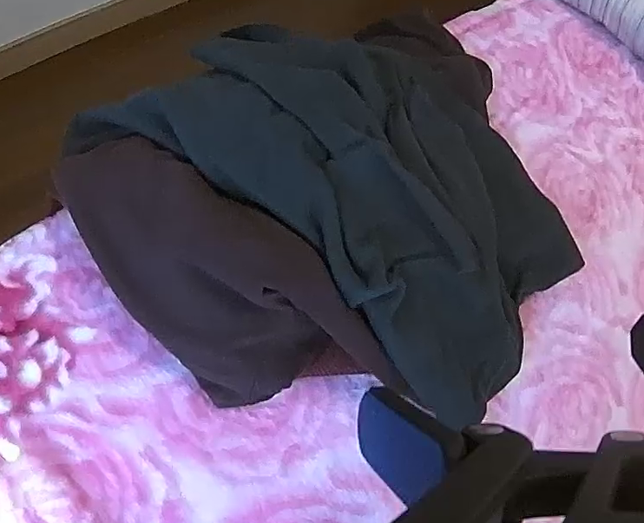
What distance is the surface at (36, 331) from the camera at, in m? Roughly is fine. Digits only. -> 0.39
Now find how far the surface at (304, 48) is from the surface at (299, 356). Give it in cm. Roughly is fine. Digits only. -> 24
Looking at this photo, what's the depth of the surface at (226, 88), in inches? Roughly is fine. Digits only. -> 18
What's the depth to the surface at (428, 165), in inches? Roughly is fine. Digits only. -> 17
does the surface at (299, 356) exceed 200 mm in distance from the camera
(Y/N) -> Y.
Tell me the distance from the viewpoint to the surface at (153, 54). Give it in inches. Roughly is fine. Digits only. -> 50
